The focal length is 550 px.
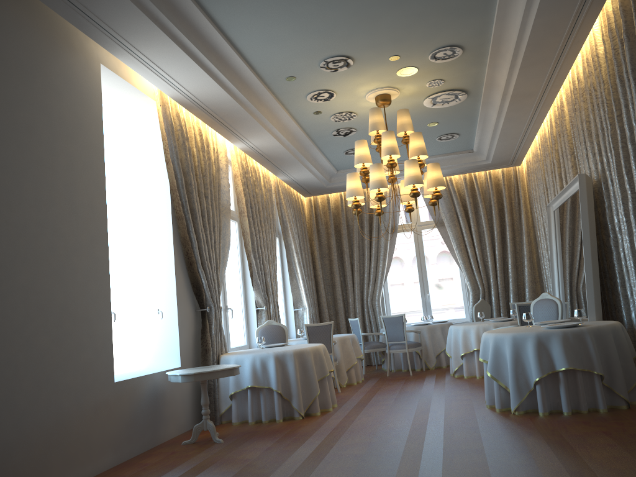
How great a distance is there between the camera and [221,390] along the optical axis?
273 inches

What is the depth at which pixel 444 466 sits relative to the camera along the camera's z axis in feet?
13.6

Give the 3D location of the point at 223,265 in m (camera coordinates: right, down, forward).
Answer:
(-1.38, 0.39, 8.02)

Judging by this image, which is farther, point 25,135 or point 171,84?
point 171,84

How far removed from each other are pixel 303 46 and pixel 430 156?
585cm

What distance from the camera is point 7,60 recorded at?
14.7 feet

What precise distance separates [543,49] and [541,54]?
135 millimetres

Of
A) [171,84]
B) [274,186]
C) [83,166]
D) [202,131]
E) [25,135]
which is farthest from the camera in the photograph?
[274,186]

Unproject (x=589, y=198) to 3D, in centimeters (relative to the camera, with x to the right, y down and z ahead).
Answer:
(331, -49, 672)

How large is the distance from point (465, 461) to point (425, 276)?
344 inches

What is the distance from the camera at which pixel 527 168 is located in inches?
460

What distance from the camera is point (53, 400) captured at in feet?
14.8

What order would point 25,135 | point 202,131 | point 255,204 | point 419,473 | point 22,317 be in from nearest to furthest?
point 419,473
point 22,317
point 25,135
point 202,131
point 255,204

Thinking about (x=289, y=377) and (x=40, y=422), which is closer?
(x=40, y=422)

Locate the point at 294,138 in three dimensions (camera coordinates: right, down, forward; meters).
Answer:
(-0.41, -1.70, 9.39)

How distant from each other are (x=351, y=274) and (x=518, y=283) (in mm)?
3676

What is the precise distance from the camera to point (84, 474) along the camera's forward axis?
4.76m

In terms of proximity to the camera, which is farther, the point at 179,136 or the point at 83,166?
the point at 179,136

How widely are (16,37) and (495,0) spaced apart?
4.65 m

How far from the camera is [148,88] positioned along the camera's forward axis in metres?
6.76

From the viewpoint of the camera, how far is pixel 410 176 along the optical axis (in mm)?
7179

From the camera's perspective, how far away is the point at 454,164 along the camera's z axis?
1177cm

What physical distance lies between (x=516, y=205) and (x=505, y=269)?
4.75 feet
